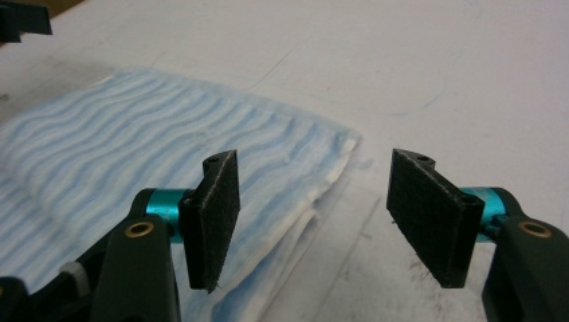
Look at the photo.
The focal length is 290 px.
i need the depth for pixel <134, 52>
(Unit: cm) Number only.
33.6
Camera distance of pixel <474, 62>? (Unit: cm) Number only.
20.7
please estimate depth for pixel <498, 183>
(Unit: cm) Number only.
14.8
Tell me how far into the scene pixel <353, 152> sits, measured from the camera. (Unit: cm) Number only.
18.0
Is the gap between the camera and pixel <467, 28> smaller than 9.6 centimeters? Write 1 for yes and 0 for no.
0
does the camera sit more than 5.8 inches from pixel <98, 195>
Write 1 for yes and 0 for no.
1
